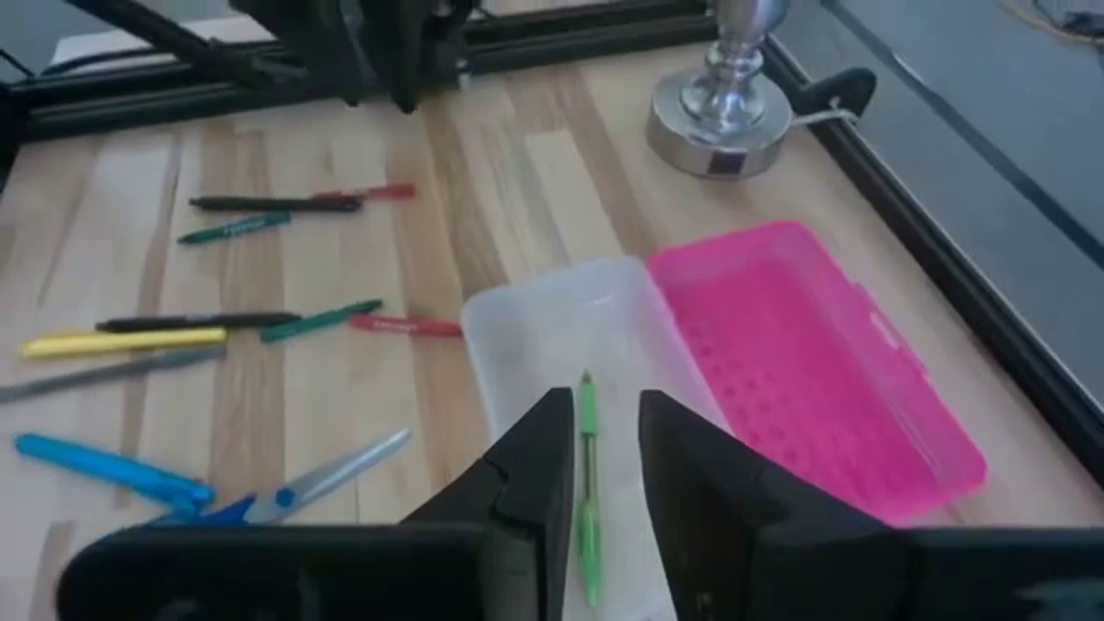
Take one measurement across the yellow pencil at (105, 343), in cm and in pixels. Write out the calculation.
Real span ≈ 13.5 cm
Endpoints: (22, 347), (226, 338)
Apparent span = √((226 - 22)² + (347 - 338)²) = 204 px
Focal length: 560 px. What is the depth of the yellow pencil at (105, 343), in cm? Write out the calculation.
Distance = focal length · real span / apparent span = 560 · 13.5 / 204 = 37.1 cm
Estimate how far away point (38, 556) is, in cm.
31.7
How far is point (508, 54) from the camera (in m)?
0.576
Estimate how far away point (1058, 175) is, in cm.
177.5
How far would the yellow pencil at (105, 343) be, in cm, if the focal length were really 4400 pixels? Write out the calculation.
Distance = focal length · real span / apparent span = 4400 · 13.5 / 204 = 291.2 cm
